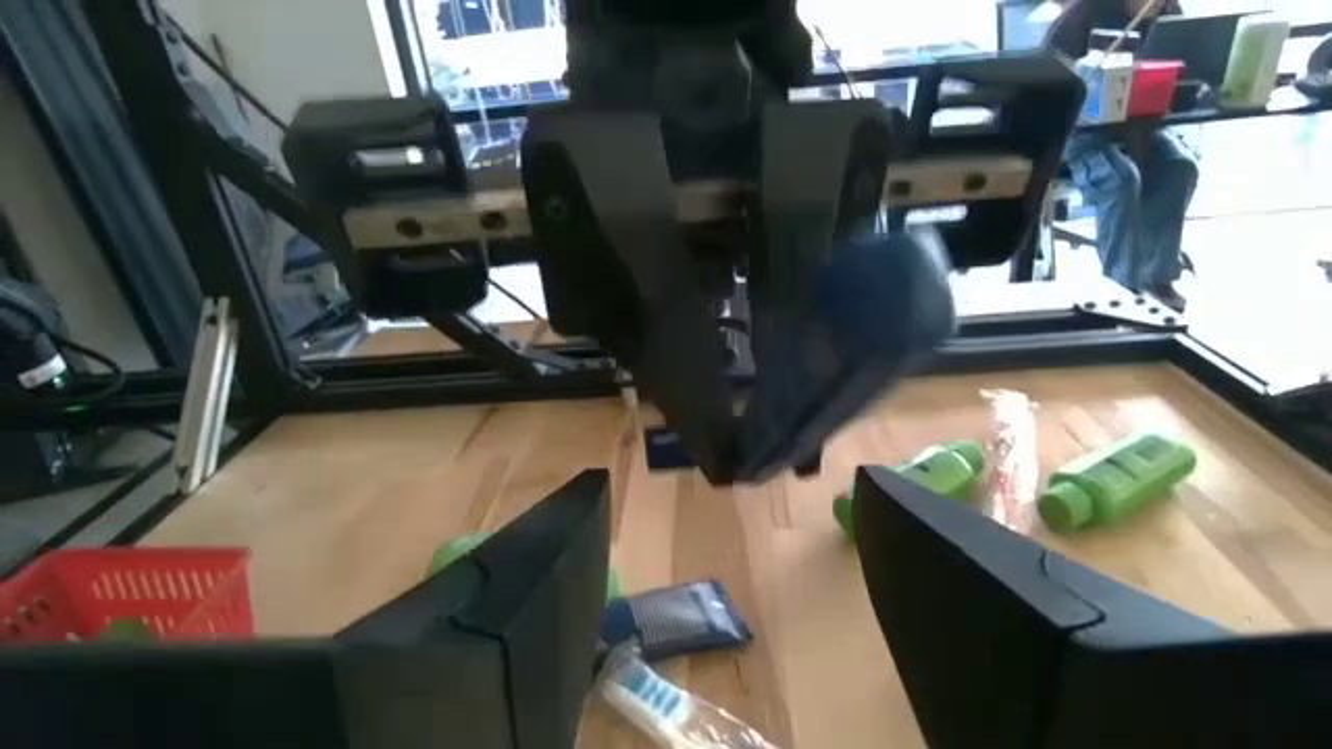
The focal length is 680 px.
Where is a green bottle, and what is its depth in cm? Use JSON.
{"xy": [1116, 479], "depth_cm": 35.7}
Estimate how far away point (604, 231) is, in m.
0.135
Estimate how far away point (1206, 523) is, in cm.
35.5
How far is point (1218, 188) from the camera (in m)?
3.161
